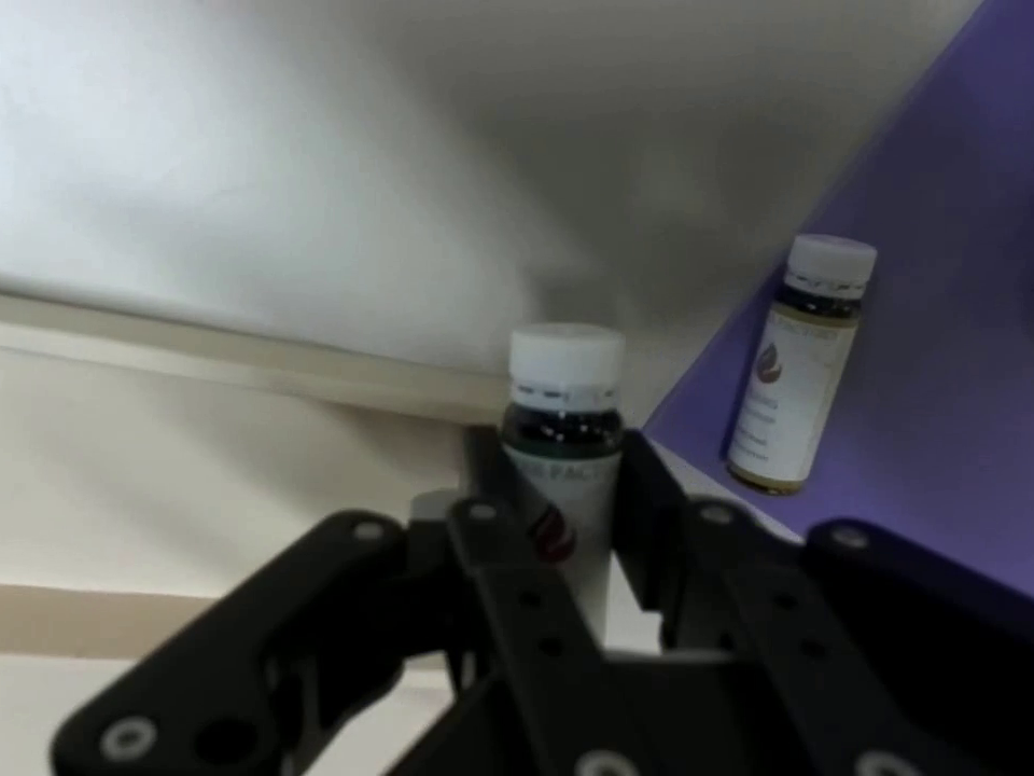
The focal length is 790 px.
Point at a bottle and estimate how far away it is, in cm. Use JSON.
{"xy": [814, 314], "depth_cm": 22.2}
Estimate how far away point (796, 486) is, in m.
0.242
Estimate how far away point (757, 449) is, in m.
0.239
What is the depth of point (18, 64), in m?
0.172
